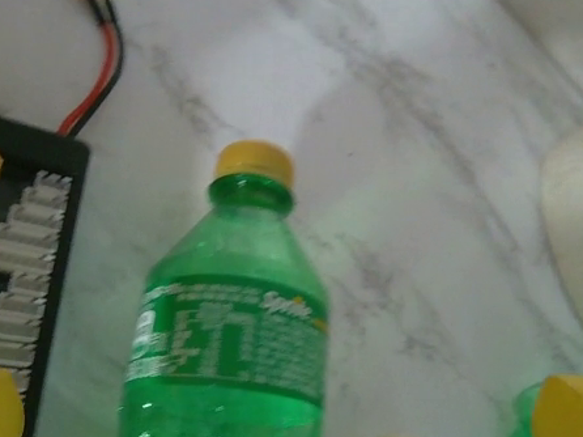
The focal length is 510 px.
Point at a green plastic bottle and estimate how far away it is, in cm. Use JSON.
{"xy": [222, 408], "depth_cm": 12.9}
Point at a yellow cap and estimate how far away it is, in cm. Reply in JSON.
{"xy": [249, 156], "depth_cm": 18.3}
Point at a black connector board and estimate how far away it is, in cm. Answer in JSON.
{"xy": [4, 326], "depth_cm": 14.5}
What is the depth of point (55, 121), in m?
0.193
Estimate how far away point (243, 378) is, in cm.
13.2
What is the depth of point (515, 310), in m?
0.303
